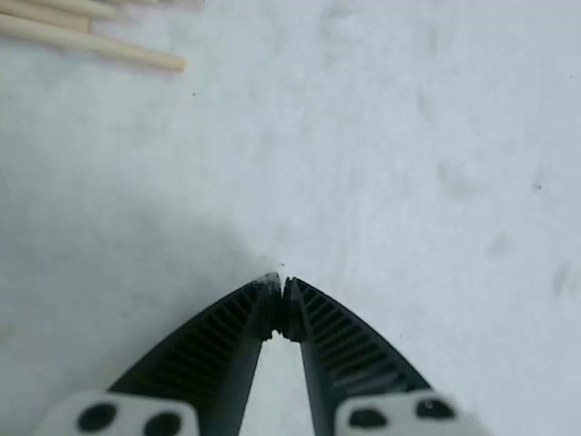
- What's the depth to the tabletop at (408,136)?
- 170 millimetres, roughly.
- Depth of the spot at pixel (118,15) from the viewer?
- Somewhere near 133 millimetres.
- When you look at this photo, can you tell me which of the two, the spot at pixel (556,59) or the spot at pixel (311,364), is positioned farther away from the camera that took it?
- The spot at pixel (556,59) sits farther back.
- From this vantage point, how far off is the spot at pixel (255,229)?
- It's 149 millimetres away.
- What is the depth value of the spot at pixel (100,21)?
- Looks like 131 millimetres.
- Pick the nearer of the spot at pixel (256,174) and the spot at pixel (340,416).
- The spot at pixel (340,416), I think.
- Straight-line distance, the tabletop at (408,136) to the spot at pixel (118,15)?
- My estimate is 114 millimetres.
